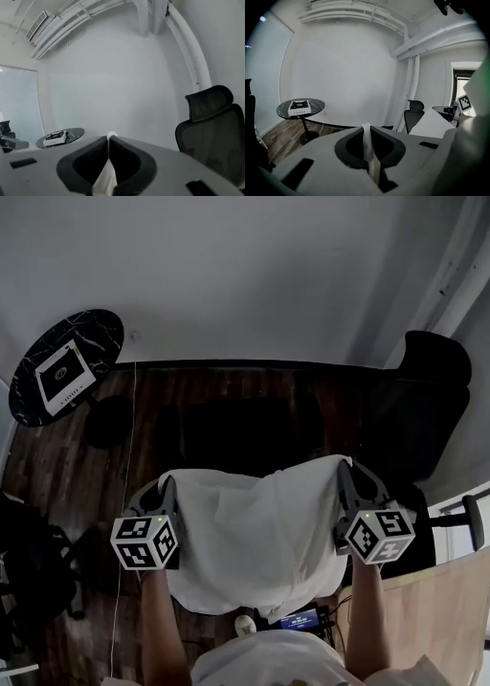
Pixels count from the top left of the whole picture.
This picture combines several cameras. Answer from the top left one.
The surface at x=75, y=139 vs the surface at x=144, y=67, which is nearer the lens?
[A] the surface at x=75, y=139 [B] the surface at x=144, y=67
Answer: A
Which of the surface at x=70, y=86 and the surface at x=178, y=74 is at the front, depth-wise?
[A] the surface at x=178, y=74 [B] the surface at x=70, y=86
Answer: A
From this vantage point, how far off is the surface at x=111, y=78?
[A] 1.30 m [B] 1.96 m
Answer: A
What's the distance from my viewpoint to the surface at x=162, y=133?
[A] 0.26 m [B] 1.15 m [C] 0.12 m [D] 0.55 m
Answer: B
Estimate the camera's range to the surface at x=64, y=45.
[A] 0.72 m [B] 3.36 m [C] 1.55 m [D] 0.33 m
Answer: C
